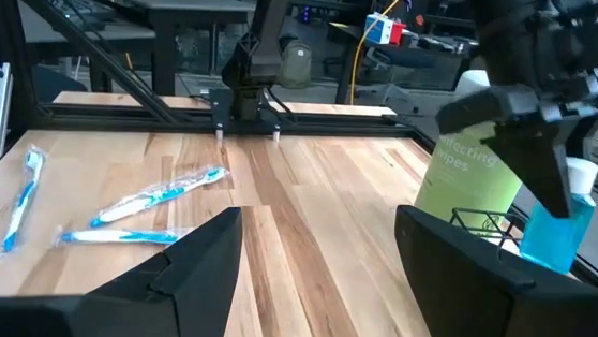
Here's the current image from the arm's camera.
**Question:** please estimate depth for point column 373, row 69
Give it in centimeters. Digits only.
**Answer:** 359.9

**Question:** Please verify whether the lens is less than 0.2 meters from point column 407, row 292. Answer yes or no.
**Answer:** No

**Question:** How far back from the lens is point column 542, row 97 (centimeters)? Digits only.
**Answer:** 25.0

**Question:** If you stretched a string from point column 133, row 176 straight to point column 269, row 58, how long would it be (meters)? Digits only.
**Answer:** 0.288

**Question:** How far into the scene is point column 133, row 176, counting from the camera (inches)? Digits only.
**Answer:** 19.0

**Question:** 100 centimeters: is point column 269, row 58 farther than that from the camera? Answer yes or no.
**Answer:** No

